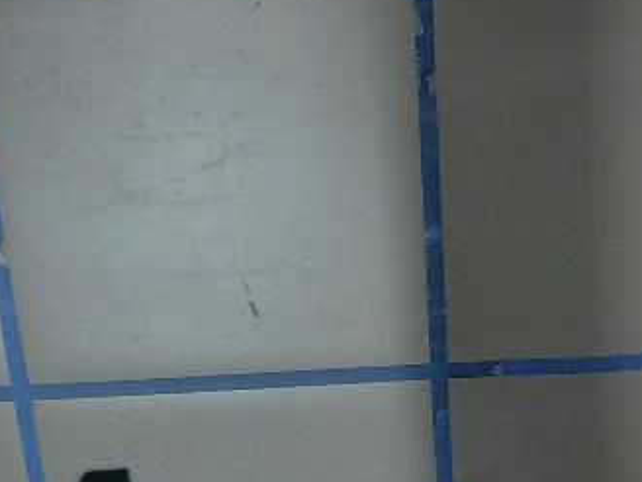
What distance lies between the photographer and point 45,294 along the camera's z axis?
51.2cm

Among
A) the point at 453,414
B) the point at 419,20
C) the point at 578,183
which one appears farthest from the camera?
the point at 453,414

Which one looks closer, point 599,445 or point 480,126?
point 480,126

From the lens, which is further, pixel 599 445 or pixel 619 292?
pixel 599 445

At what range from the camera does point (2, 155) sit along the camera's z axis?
1.586 feet

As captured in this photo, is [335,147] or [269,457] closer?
[335,147]

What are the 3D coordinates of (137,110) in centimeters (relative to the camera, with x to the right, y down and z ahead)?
(-9.6, -6.8, 47.4)

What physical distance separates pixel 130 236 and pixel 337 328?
12.6cm

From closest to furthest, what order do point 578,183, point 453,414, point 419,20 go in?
1. point 419,20
2. point 578,183
3. point 453,414

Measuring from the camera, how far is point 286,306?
51.3cm

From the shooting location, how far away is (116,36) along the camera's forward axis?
1.508 feet

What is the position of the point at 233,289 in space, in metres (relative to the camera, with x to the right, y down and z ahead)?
(-0.048, 0.026, 0.510)

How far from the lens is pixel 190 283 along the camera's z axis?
509mm

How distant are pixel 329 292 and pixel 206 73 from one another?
0.139m

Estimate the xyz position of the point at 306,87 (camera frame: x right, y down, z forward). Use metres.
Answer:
(-0.008, -0.080, 0.468)

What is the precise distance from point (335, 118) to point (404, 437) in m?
0.196

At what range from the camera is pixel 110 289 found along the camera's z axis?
0.510 meters

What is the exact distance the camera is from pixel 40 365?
0.528m

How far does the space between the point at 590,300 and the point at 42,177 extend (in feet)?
1.012

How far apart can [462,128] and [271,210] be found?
0.368 ft

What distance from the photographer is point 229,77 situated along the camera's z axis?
1.532 feet

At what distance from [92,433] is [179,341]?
0.261 ft

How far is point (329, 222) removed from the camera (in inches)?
19.50
